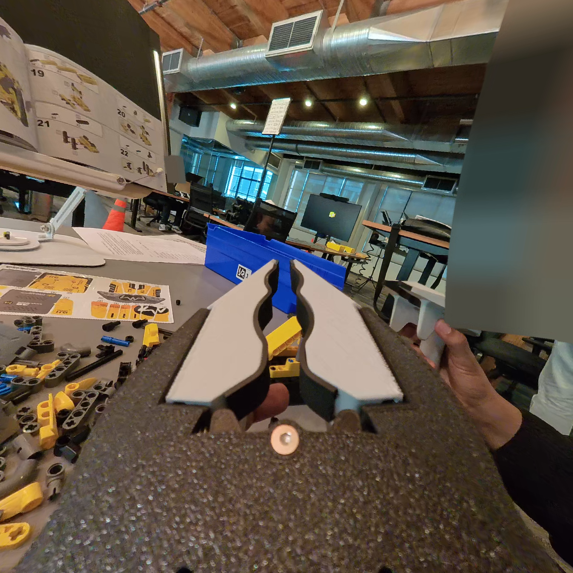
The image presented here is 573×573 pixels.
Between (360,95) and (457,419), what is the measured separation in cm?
531.2

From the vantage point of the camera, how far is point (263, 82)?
3.385 meters

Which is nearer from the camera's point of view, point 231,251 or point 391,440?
point 391,440

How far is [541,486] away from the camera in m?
0.250

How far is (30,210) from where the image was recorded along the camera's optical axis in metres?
2.956

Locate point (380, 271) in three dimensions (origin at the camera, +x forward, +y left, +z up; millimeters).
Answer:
(1564, -613, 96)

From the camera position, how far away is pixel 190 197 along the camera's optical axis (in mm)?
3939

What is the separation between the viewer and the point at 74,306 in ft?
0.883

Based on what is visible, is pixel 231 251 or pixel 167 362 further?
pixel 231 251

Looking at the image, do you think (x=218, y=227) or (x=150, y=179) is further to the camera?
(x=218, y=227)

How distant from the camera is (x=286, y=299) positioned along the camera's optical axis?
1.469ft

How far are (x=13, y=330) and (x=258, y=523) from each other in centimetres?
24.5

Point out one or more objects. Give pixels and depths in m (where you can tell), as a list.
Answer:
- grey table (198, 288): 0.441 m
- printed page (139, 245): 0.570 m
- blue bin (279, 257)
- sticker sheet (86, 297): 0.295 m

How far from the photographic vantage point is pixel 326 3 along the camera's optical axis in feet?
9.475

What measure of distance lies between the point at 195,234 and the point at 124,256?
4.177m

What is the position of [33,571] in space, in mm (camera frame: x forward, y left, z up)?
(39, 41, -46)

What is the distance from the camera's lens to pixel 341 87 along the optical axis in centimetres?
398.2

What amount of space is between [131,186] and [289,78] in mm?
3694
